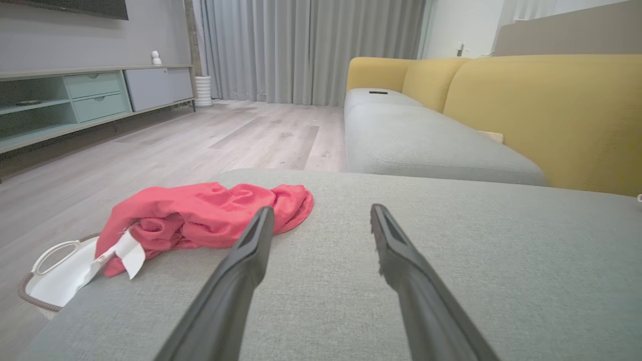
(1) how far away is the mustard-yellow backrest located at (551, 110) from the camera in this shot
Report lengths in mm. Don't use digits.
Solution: seven hundred seventy millimetres
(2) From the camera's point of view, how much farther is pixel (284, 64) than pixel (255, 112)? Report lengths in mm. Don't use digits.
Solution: five hundred sixty-two millimetres
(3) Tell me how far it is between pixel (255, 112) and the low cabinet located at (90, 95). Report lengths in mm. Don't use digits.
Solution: one thousand six hundred eighty-seven millimetres
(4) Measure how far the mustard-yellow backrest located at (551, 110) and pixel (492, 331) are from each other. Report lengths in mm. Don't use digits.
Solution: nine hundred nine millimetres
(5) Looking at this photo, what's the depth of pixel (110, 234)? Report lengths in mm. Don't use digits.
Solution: three hundred five millimetres
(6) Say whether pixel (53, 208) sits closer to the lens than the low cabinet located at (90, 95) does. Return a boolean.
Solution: true
